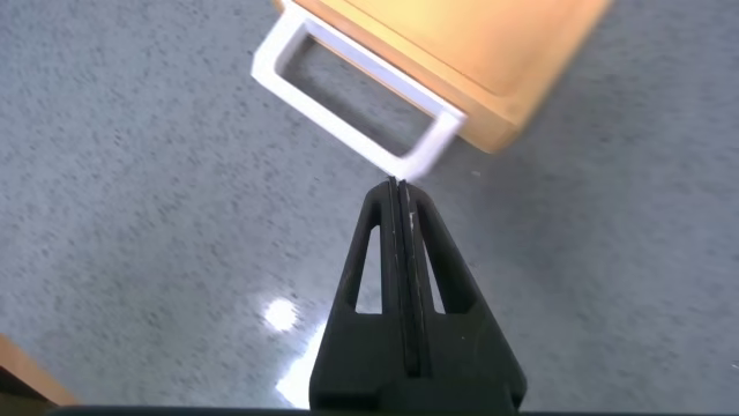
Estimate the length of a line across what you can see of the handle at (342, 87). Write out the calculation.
True size: about 14.7 cm
Endpoints: (266, 37), (440, 153)
Apparent size = sqrt((440 - 266)^2 + (153 - 37)^2) = 209 px
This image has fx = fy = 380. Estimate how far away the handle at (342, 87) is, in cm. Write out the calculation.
Depth = focal length * true size / apparent size = 380 * 14.7 / 209 = 26.7 cm
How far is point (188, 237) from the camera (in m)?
0.304
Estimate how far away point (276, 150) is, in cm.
30.1
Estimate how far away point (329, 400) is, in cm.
6.4
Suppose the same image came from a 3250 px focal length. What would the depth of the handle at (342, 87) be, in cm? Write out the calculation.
Depth = focal length * true size / apparent size = 3250 * 14.7 / 209 = 228.6 cm
